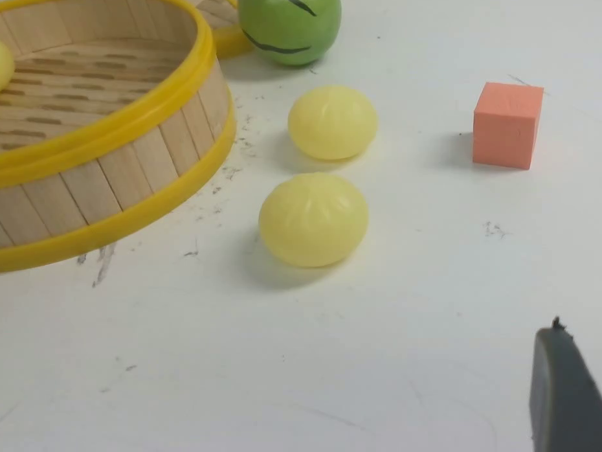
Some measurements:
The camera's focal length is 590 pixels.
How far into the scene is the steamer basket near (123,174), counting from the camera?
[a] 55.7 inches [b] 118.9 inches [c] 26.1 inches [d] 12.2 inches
[d]
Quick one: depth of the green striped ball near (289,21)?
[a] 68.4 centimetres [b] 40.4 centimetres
[b]
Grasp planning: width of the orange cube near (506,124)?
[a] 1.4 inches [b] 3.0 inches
[a]
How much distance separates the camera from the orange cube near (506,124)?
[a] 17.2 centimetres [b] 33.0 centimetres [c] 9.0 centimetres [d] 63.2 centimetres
[b]
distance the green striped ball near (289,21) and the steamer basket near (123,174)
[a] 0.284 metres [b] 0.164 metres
[b]
